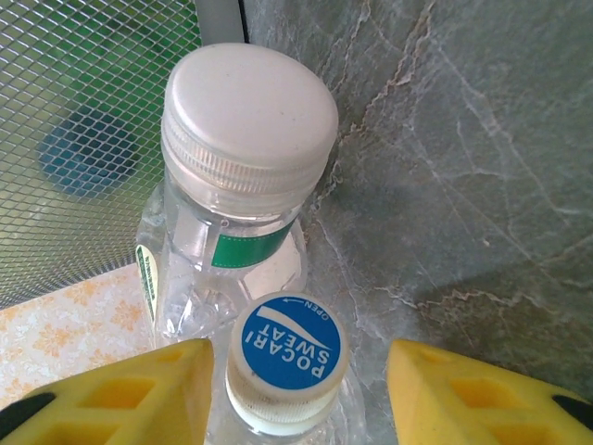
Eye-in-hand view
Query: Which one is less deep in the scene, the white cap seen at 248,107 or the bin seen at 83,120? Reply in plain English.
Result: The white cap is the nearer one.
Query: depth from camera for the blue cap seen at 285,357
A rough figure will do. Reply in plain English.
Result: That's 0.08 m.
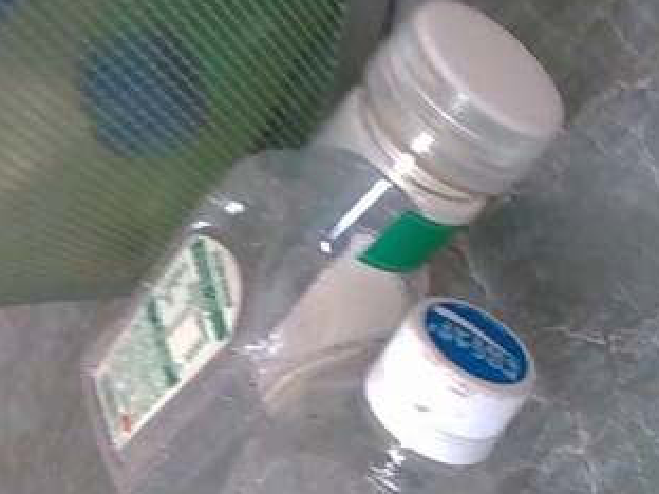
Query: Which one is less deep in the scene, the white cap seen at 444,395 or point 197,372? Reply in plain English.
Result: The white cap seen at 444,395 is the nearer one.
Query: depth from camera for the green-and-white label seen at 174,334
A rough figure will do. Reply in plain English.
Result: That's 0.21 m.
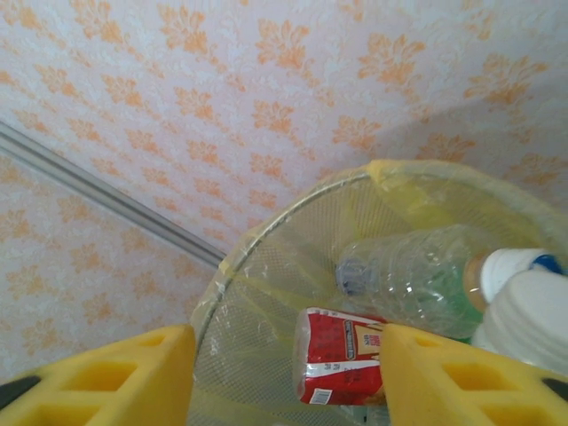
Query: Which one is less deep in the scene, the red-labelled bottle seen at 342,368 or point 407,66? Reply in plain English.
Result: The red-labelled bottle seen at 342,368 is the nearer one.
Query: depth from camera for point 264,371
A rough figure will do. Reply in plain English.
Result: That's 0.30 m.
